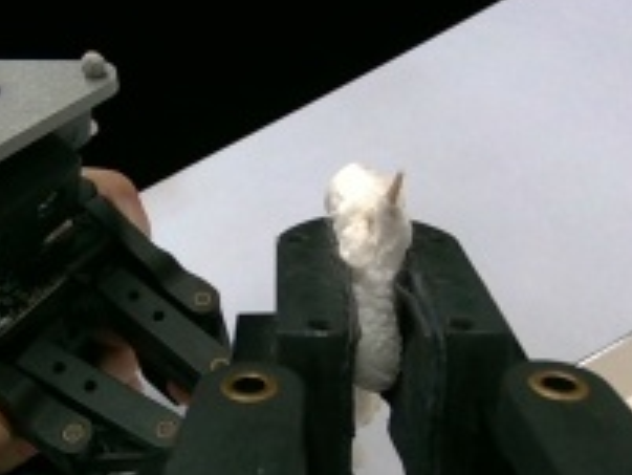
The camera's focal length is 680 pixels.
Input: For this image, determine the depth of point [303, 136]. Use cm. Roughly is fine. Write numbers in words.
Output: Forty-seven centimetres.
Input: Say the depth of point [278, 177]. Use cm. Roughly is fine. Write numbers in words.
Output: Forty-four centimetres.
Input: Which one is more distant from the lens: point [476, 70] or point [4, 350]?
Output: Point [476, 70].
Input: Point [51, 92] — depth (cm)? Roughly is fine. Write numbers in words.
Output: Sixteen centimetres.
